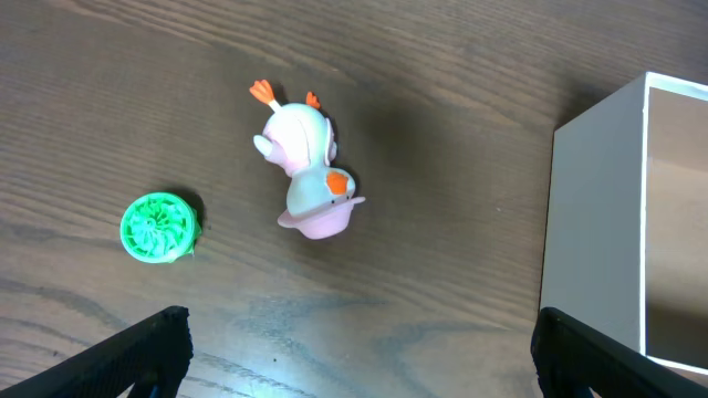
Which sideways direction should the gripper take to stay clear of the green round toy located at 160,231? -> right
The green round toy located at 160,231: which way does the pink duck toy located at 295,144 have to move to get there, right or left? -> left
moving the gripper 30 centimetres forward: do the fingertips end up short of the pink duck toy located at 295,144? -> no
